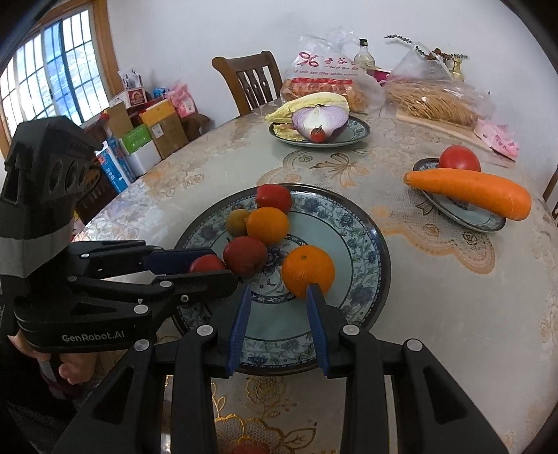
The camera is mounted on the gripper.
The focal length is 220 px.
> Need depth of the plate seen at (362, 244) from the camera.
approx. 164 millimetres
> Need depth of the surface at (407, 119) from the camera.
approx. 392 millimetres
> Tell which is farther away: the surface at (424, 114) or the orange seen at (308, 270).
the surface at (424, 114)
